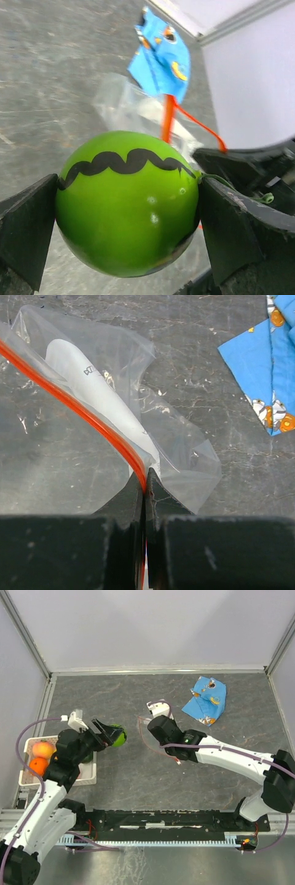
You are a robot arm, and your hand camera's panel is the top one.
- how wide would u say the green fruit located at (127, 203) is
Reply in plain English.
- The width across the green fruit located at (127, 203) works out to 7.1 centimeters.
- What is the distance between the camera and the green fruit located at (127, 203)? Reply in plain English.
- The green fruit located at (127, 203) sits 10.3 centimeters from the camera.
